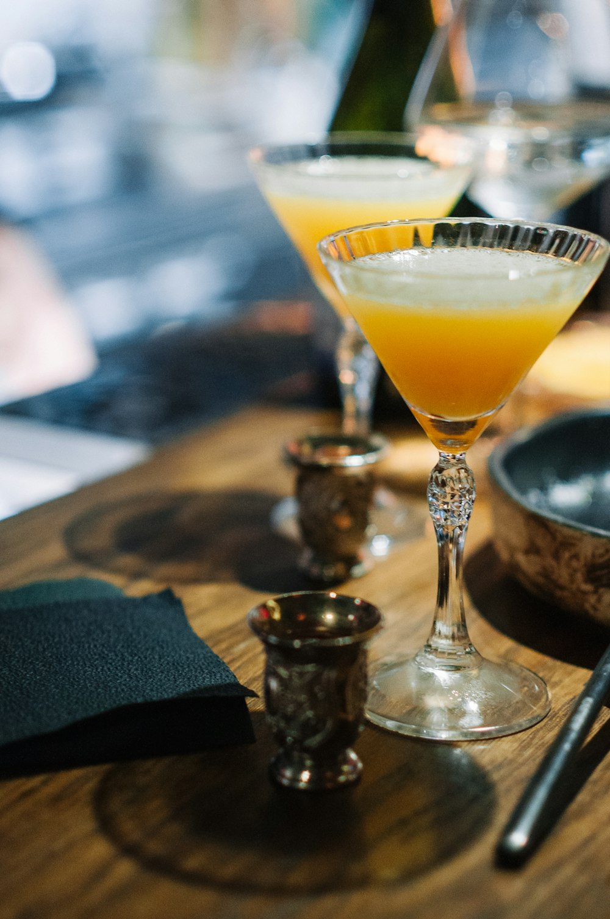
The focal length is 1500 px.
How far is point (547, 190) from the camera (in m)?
0.702
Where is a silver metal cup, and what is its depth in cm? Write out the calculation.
Location: (315, 683)
Edges: (315, 591), (315, 789)
Apparent size = 789 − 591 = 198 px
Actual size ≈ 5.6 cm
Depth = focal length × actual size ÷ apparent size = 1500 × 5.6 ÷ 198 = 42.4 cm
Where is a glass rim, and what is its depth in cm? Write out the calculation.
Location: (354, 140)
Edges: (249, 149), (475, 145)
Apparent size = √((475 − 249)² + (149 − 145)²) = 226 px
Actual size ≈ 10.2 cm
Depth = focal length × actual size ÷ apparent size = 1500 × 10.2 ÷ 226 = 67.7 cm
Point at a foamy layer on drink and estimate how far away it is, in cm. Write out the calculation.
Location: (463, 279)
Edges: (330, 270), (590, 279)
Apparent size = √((590 − 330)² + (279 − 270)²) = 260 px
Actual size ≈ 7.7 cm
Depth = focal length × actual size ÷ apparent size = 1500 × 7.7 ÷ 260 = 44.4 cm
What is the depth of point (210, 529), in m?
0.627
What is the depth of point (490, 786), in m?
0.432
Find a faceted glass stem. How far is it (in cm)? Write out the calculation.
Location: (450, 563)
Edges: (448, 668), (452, 453)
Apparent size = √((452 − 448)² + (668 − 453)²) = 215 px
Actual size ≈ 6.9 cm
Depth = focal length × actual size ÷ apparent size = 1500 × 6.9 ÷ 215 = 48.1 cm
